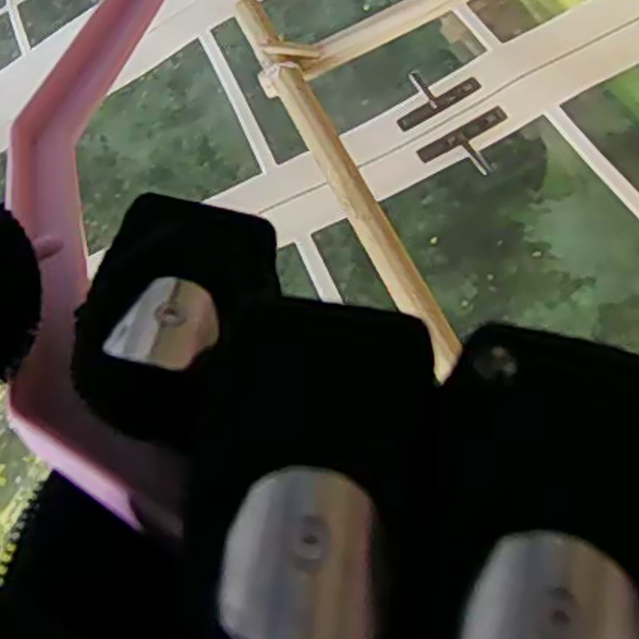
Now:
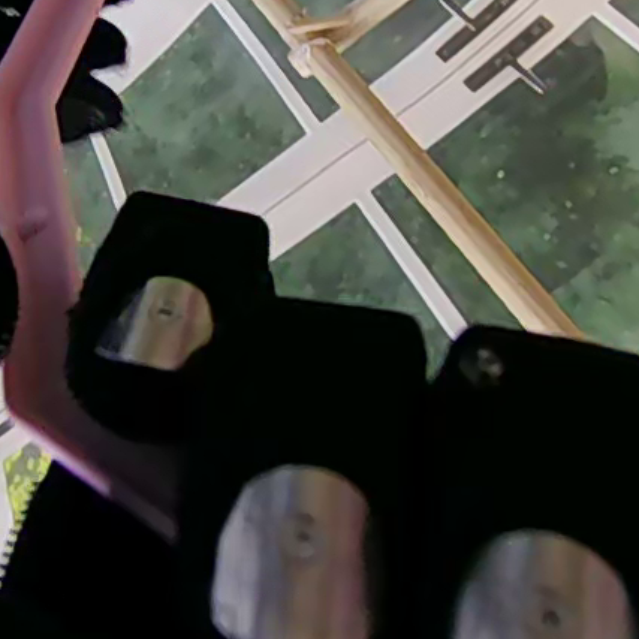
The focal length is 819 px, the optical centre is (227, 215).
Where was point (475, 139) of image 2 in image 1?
[416, 205]
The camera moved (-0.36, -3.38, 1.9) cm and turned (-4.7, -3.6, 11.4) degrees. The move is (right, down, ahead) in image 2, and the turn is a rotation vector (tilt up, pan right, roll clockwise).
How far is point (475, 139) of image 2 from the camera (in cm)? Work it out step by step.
Same point in image 1: (416, 205)
Lens distortion: small
With the camera's turn undone = (416, 205) rotated by (4.7, 3.6, -11.4) degrees = (460, 94)
Parallax in y = 94 − 139 = -45 px
Pixels from centre = 94 − 215 = -121 px
Depth = (focal length × move down − pixels from centre × move ahead) / parallax = (819 × (-3.38) − (-121) × 1.9) / (-45) = (-2768.22 − (-229.9)) / (-45) = -2538.32 / (-45) = 56.4 cm
